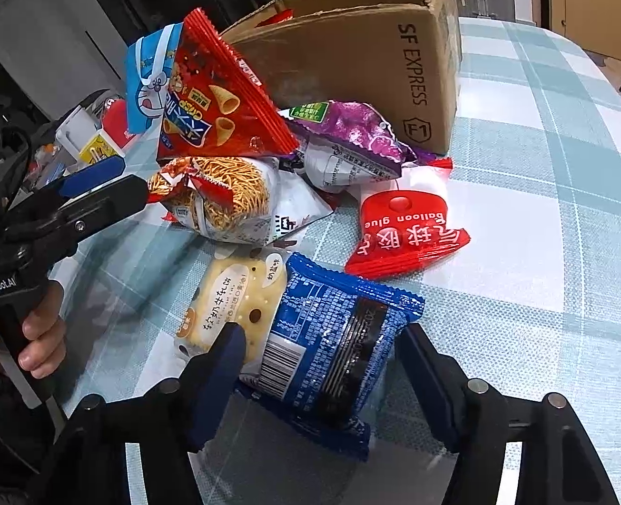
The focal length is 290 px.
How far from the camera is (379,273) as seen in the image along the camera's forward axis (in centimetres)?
13.4

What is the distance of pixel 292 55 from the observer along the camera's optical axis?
0.502 feet

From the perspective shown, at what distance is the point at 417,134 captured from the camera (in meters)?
0.166

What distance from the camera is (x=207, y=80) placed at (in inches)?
4.43

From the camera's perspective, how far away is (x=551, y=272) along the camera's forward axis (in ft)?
0.367

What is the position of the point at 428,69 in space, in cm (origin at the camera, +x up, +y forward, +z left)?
(9.6, 12.2, -6.1)

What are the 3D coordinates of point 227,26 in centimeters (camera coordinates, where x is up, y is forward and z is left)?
(155.8, 151.3, 59.1)

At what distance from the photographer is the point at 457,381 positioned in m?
0.073

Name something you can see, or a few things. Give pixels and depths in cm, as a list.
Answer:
- red balloon glue pack [403, 231]: 12.8 cm
- cream-coloured cheese snack [231, 302]: 14.9 cm
- checked table [546, 193]: 13.3 cm
- blue packet [332, 346]: 10.6 cm
- noodle snack bag [222, 198]: 11.8 cm

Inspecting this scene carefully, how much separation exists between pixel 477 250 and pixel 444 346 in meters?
0.054

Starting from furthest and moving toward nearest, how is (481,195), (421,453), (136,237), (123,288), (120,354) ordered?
(136,237) > (123,288) > (120,354) > (481,195) > (421,453)

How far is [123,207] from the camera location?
0.123m

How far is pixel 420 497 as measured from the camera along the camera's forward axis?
0.275 feet

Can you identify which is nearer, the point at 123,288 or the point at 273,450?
the point at 273,450

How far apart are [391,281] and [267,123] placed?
0.098 m

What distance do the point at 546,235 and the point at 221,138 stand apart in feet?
0.590

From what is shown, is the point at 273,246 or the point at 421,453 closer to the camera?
the point at 421,453

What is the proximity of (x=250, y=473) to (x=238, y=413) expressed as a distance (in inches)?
1.32
